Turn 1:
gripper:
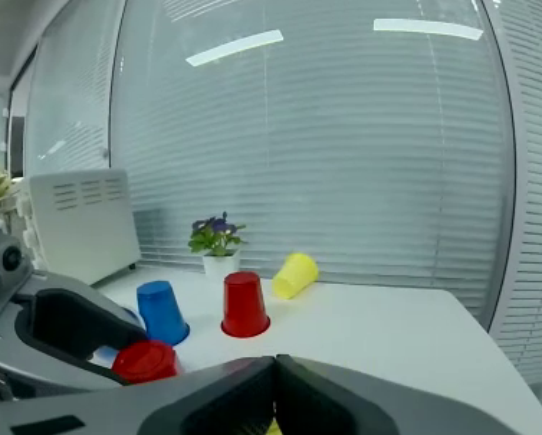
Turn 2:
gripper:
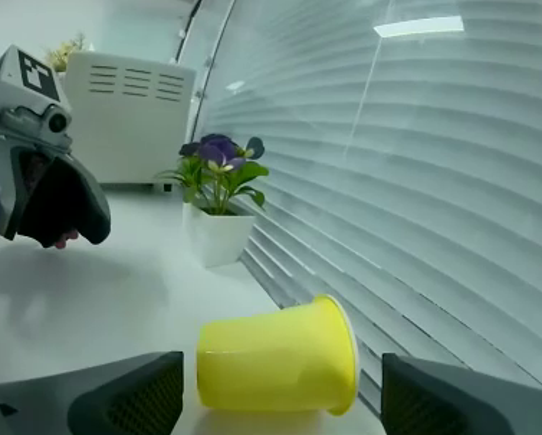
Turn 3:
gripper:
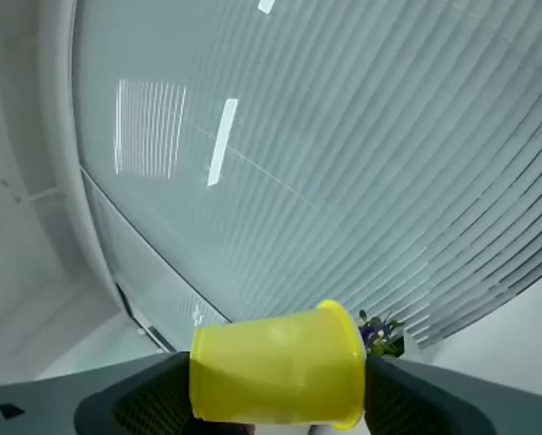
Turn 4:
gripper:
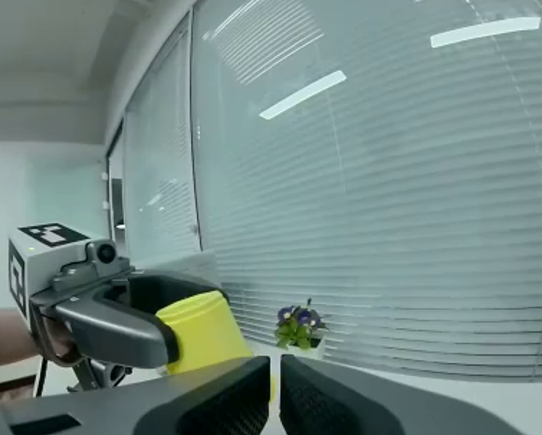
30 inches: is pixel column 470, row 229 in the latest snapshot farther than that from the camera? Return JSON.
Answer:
{"value": false}
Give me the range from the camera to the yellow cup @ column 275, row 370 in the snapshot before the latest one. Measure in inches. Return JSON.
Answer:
{"value_in": 3}
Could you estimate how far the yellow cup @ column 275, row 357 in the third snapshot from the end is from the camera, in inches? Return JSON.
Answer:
{"value_in": 4}
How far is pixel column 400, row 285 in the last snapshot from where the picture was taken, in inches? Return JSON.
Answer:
{"value_in": 14}
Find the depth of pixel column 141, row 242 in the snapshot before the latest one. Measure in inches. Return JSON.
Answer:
{"value_in": 34}
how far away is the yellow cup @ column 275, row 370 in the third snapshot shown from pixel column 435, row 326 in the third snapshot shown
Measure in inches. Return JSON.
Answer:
{"value_in": 17}
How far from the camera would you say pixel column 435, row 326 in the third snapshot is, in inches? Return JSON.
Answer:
{"value_in": 12}
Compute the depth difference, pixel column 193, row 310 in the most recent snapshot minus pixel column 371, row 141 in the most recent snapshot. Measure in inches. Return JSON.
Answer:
{"value_in": -11}
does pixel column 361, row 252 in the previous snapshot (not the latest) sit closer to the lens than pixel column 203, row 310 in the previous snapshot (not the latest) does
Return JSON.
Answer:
{"value": true}
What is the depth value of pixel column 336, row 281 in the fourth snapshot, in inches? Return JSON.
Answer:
{"value_in": 18}
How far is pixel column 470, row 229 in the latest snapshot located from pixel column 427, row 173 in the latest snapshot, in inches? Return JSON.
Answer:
{"value_in": 5}
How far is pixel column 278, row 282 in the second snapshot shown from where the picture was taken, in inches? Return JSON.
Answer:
{"value_in": 10}
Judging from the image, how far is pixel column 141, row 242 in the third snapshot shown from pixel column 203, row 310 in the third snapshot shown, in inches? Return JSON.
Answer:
{"value_in": 16}
